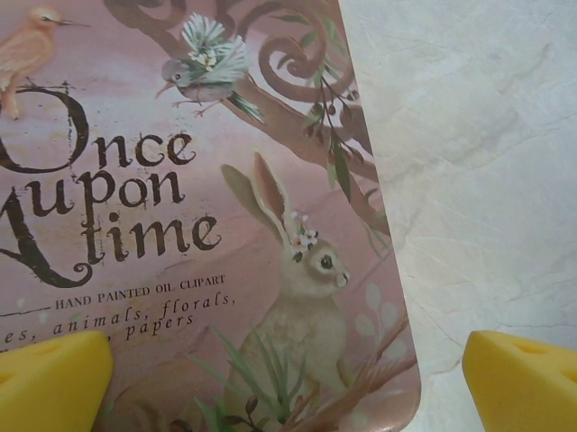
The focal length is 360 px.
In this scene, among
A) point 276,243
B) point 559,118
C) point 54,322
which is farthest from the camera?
point 559,118

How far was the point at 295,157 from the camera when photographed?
0.124 metres

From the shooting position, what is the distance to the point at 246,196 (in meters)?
0.115

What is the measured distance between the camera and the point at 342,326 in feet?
0.376

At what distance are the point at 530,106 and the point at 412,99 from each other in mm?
121

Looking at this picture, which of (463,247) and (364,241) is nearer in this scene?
(364,241)

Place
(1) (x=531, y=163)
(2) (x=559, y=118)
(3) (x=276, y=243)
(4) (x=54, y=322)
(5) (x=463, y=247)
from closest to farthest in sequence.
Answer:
(4) (x=54, y=322), (3) (x=276, y=243), (5) (x=463, y=247), (1) (x=531, y=163), (2) (x=559, y=118)

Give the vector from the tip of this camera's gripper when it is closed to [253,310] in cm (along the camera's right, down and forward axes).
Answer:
(-1.0, -0.7, 1.5)

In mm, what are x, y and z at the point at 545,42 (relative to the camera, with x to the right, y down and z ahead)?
(242, -161, 324)

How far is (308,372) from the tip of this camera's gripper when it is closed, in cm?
2.1

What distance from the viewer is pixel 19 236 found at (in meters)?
0.094

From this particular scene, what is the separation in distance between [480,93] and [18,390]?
1.080 feet

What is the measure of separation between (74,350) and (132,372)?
0.020 metres

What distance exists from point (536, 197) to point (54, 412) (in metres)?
0.324

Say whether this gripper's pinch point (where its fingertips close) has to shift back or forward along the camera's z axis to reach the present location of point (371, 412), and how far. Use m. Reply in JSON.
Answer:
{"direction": "forward", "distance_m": 0.018}

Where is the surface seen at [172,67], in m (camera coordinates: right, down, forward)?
(-0.037, -0.050, 0.118)

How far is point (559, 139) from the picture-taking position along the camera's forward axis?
29.9 cm

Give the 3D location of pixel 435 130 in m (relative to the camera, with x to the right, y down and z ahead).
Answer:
(0.112, -0.064, 0.259)

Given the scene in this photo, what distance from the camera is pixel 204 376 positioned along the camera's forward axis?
3.93 inches

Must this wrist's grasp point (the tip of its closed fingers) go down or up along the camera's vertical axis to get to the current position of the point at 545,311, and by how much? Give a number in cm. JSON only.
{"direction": "down", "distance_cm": 3.3}

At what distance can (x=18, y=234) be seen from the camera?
0.094 meters

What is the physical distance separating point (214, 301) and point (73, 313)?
1.47 inches

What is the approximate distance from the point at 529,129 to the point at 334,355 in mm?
285

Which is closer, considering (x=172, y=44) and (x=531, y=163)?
(x=172, y=44)

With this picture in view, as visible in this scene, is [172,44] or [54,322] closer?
[54,322]

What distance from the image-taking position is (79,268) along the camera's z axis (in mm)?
97

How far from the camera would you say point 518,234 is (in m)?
0.261
